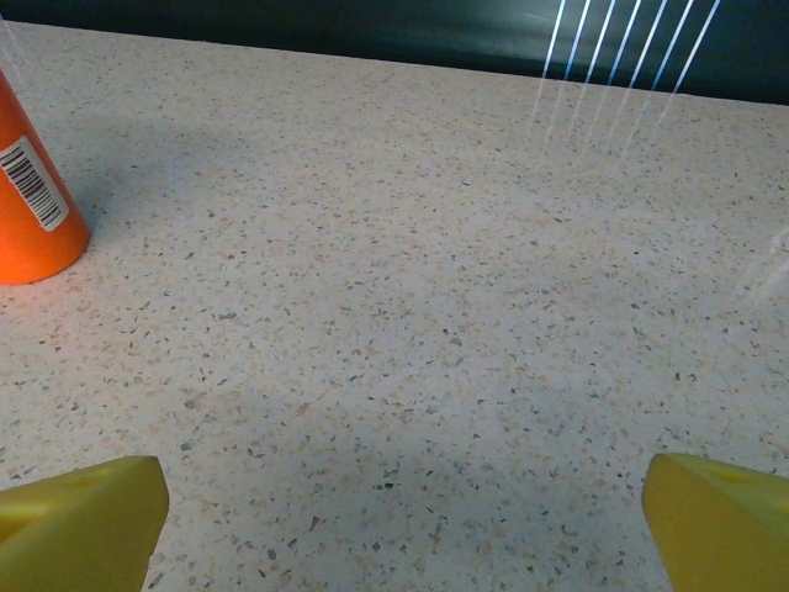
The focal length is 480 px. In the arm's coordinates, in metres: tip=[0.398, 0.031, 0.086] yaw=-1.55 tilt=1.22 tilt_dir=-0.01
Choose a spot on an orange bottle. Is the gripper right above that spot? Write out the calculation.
Orange bottle: pixel (44, 234)
Spot straight below the gripper: (388, 581)
Gap right in the picture ≈ -0.154 m
Gap up in the picture ≈ 0.129 m
Picture right, in the arm's axes = (cos(yaw), sin(yaw)) = (cos(-1.55), sin(-1.55)) = (0.021, -1.000)
Picture up, in the arm's axes = (-sin(yaw), cos(yaw)) = (1.000, 0.021)
Move = gap right × picture right + gap up × picture up = -0.154 × (0.021, -1.000) + 0.129 × (1.000, 0.021) = (0.126, 0.157) m
Goal = tip + move = (0.398, 0.031) + (0.126, 0.157) = (0.524, 0.188) m
Distance to move = √(0.126² + 0.157²) = 0.201 m
Lined up (within 0.02 m)? 0.201 ≥ 0.02, so no
